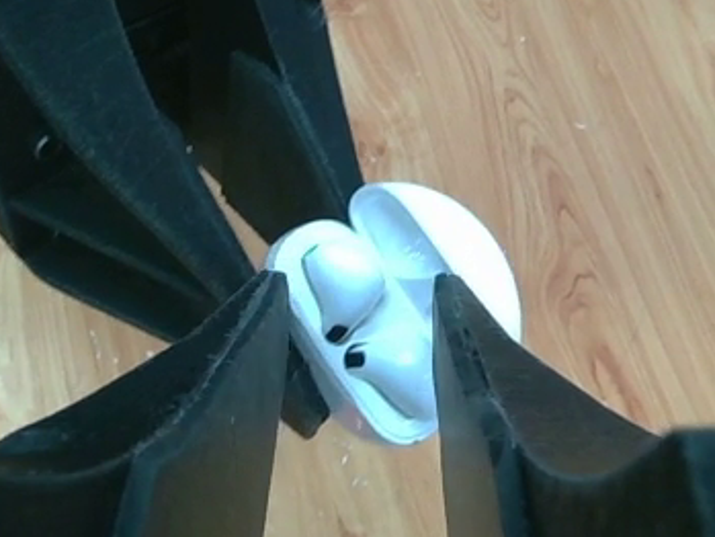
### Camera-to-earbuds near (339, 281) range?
15.3 centimeters

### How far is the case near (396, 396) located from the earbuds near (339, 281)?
2.4 centimeters

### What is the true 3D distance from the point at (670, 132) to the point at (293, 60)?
39.2 centimeters

